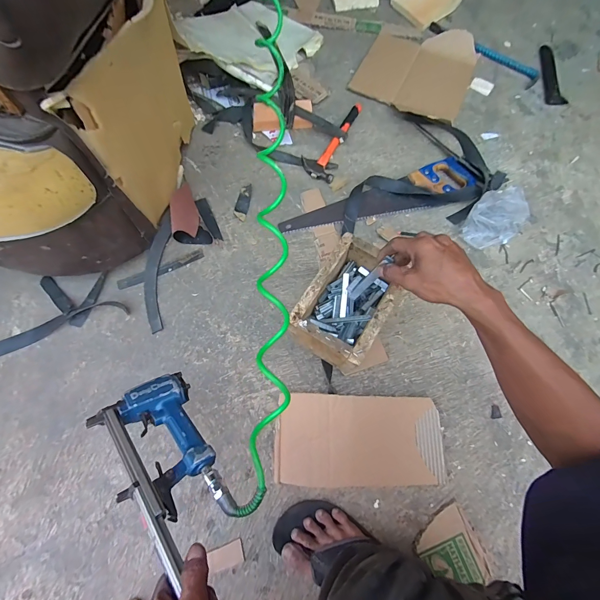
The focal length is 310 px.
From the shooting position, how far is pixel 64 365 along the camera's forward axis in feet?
2.12

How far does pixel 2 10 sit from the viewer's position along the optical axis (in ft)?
0.92

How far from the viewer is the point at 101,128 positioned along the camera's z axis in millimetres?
466

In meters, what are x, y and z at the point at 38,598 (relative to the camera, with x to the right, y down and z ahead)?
(-0.437, 0.500, 0.521)

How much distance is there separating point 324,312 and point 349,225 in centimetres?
27.9

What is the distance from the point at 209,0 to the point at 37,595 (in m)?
1.51

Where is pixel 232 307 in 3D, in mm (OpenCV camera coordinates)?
(-149, 16, 693)

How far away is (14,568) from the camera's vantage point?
1.747 ft

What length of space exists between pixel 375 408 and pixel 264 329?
0.28 meters

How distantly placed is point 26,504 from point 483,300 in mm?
822

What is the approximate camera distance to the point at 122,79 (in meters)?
0.48

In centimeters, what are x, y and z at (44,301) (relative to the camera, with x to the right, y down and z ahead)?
(-57.0, 0.3, 69.4)

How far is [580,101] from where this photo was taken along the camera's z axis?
851 millimetres

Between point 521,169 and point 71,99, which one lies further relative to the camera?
point 521,169

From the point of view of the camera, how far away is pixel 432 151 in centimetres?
81.1

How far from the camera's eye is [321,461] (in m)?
0.59

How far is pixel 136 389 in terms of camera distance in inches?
19.13

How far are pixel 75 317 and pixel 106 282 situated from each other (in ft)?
0.32

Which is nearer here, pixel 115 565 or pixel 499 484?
pixel 115 565

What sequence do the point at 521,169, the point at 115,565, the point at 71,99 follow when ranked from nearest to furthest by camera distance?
1. the point at 71,99
2. the point at 115,565
3. the point at 521,169

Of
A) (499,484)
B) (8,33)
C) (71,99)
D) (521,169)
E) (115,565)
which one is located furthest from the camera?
(521,169)

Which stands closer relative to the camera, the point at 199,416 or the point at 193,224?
the point at 199,416

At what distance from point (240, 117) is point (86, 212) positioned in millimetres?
511
